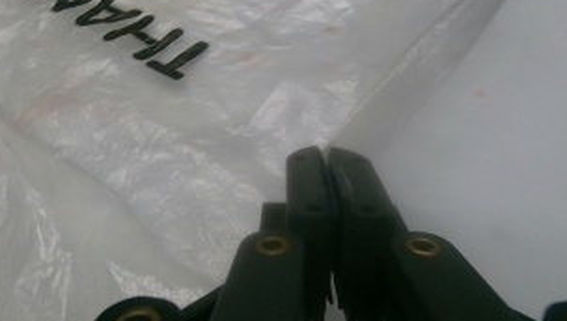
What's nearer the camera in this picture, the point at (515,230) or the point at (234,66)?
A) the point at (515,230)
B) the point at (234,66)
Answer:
A) the point at (515,230)
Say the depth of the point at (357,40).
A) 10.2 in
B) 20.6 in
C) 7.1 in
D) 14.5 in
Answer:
C) 7.1 in
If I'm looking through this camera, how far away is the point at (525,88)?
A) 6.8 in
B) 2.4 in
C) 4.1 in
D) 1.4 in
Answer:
A) 6.8 in
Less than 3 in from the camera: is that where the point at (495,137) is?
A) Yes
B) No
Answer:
B) No
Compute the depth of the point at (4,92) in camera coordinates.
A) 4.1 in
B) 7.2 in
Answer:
B) 7.2 in
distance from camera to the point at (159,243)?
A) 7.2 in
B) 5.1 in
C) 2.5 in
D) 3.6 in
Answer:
B) 5.1 in
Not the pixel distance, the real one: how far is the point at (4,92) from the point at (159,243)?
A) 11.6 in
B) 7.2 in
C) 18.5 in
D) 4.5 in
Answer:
D) 4.5 in
